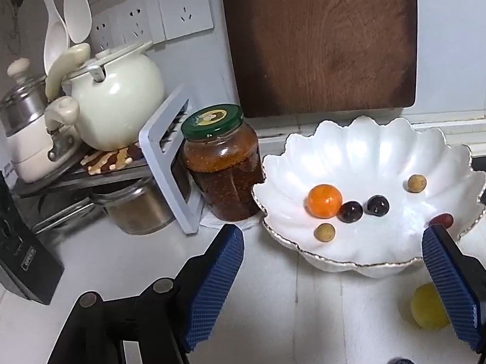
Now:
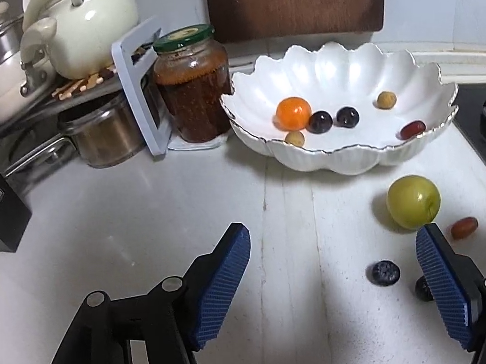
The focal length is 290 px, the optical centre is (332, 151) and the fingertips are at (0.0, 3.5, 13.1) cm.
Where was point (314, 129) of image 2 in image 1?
[345, 218]
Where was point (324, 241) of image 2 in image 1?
[350, 337]
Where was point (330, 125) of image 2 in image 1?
[361, 214]
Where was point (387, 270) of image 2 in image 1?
out of view
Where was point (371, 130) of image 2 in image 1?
[400, 219]
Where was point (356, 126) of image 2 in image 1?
[386, 214]
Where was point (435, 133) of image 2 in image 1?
[464, 232]
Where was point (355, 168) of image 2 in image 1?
[383, 275]
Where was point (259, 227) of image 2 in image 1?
[291, 318]
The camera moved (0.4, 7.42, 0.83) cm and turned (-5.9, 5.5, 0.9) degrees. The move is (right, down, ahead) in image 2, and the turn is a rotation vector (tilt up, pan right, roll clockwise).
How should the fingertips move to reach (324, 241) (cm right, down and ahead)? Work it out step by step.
In image 1: (350, 337)
Lens distortion: too large to triangulate
Depth: about 24.7 cm
Right of the camera: about -0.7 cm
Down from the camera: about 7.9 cm
From the fingertips = (right, down, depth) - fingertips = (-0.7, 7.9, 24.7) - (0.0, 3.5, 13.1) = (-0.7, 4.4, 11.6) cm
Between the fingers? no
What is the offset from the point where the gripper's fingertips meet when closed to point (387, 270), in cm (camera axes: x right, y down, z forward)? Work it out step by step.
In image 1: out of view, so can't triangulate
Depth: about 20.8 cm
Right of the camera: about 4.2 cm
Down from the camera: about 9.2 cm
From the fingertips = (right, down, depth) - fingertips = (4.2, 9.2, 20.8) - (0.0, 3.5, 13.1) = (4.2, 5.7, 7.7) cm
Between the fingers? no
